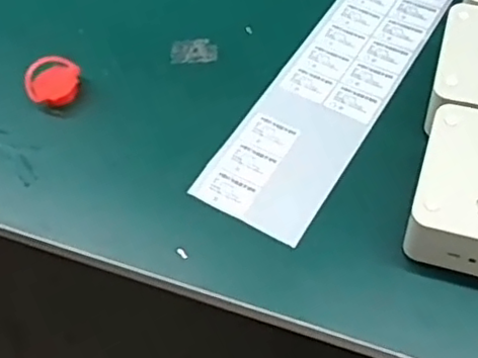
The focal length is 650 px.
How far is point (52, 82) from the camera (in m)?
0.54
